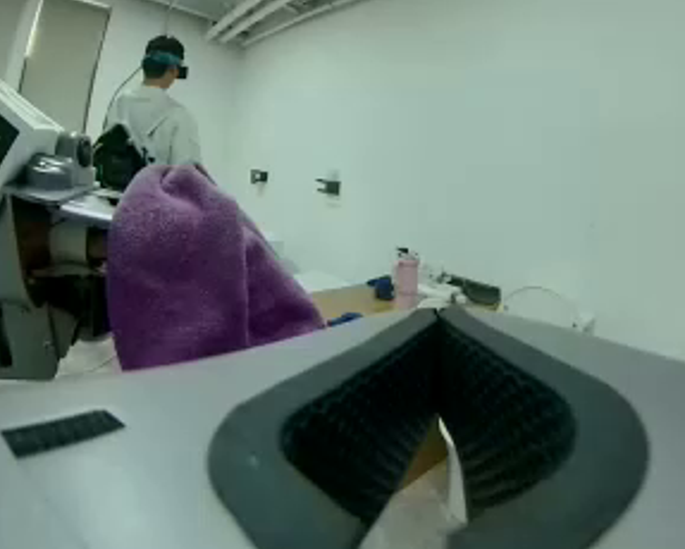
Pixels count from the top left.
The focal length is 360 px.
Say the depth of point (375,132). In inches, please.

86.2 in.

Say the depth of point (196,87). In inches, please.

153.0 in.

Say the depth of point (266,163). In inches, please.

138.1 in.

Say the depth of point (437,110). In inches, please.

69.4 in.

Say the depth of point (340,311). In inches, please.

61.2 in.

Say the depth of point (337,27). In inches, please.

95.7 in.

